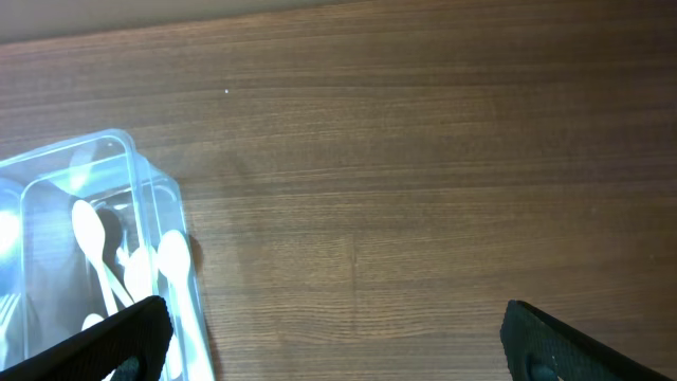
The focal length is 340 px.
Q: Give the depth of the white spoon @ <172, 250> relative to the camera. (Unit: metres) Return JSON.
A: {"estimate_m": 0.342}
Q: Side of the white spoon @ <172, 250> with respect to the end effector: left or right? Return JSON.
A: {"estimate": "left"}
